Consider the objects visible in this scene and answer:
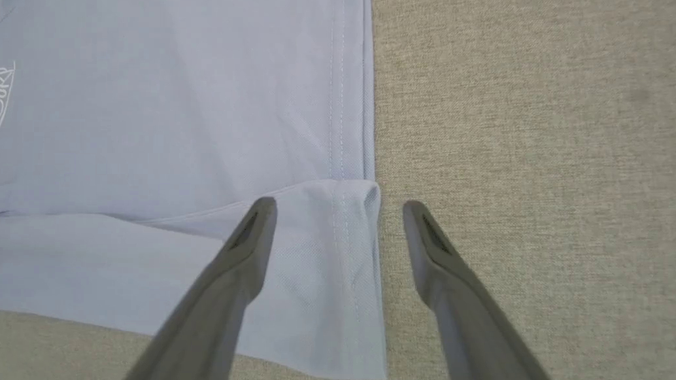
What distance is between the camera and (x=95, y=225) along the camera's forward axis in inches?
7.84

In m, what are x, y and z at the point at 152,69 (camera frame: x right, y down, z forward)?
(-0.125, -0.081, 0.210)

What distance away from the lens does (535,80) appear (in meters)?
0.151

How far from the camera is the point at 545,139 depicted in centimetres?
14.7

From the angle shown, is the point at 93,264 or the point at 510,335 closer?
the point at 510,335

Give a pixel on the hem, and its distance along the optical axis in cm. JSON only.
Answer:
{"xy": [354, 74], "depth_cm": 17.2}

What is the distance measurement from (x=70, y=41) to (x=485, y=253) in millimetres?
327

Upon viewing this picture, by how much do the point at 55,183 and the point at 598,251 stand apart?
32.5cm

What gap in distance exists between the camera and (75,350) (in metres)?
0.211

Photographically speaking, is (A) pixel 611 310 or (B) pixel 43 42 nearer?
(A) pixel 611 310

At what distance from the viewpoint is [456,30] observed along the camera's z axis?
16.3cm

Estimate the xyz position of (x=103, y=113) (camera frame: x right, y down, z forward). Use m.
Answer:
(-0.163, -0.053, 0.215)

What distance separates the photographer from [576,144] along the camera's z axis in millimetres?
144

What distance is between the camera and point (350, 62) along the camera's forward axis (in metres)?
0.174

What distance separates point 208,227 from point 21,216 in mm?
160

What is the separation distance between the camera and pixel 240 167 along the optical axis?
184 mm

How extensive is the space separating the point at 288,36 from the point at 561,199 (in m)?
0.164

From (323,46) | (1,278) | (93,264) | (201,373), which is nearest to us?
(201,373)
